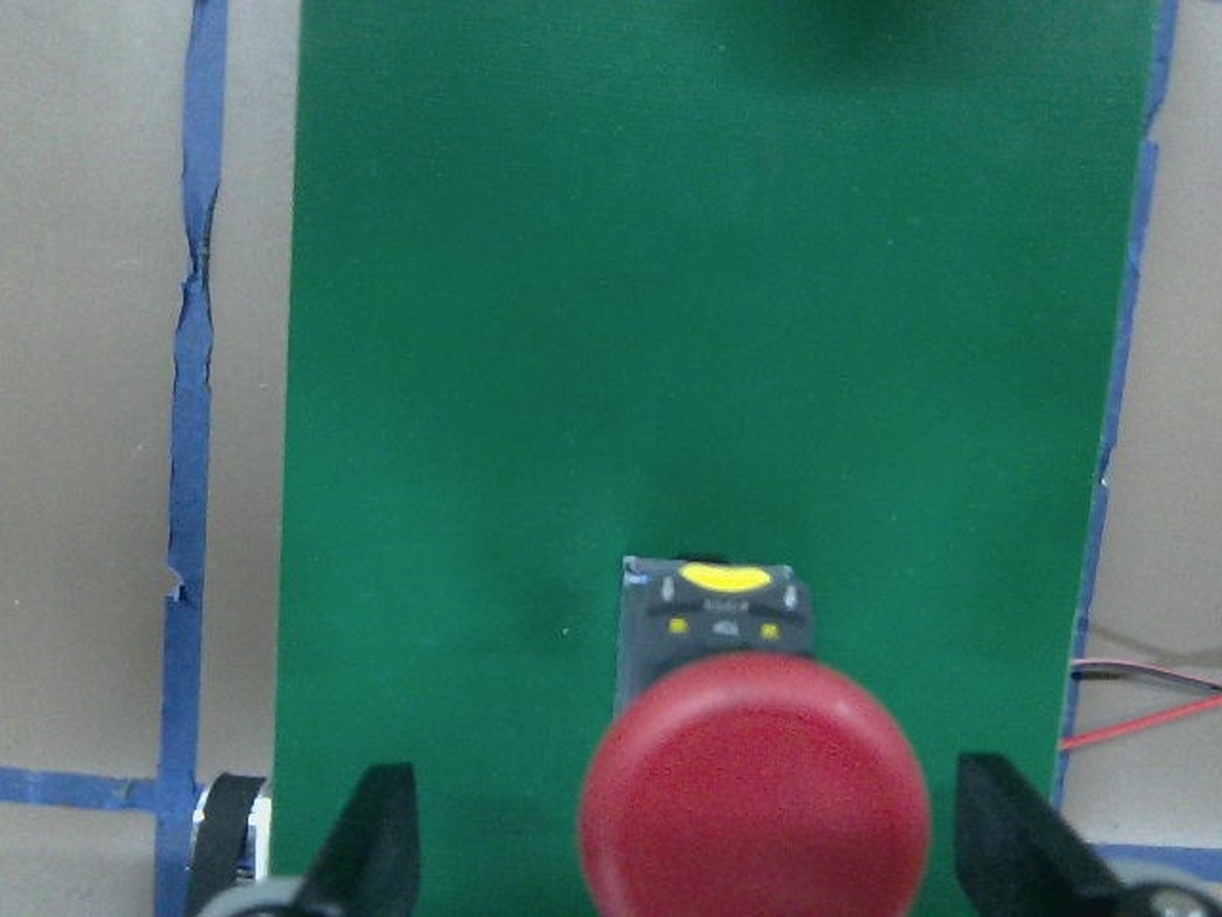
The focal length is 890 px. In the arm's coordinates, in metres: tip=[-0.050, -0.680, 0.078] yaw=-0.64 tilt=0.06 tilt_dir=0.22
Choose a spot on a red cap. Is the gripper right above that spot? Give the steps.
Red cap: at (755, 788)
Spot straight below the gripper: (680, 778)
Error right in the image ≈ 0.009 m
Error up in the image ≈ 0.010 m
Image right, in the arm's axes = (cos(yaw), sin(yaw)) = (cos(-0.64), sin(-0.64)) = (0.802, -0.597)
Image up, in the arm's axes = (-sin(yaw), cos(yaw)) = (0.597, 0.802)
Move = error right * image right + error up * image up = 0.009 * (0.802, -0.597) + 0.010 * (0.597, 0.802) = (0.013, 0.003) m
New position = tip + move = (-0.050, -0.680) + (0.013, 0.003) = (-0.037, -0.677) m
Distance to move = sqrt(0.013^2 + 0.003^2) = 0.013 m
Lined up (within 0.02 m)? 0.013 < 0.02, so yes
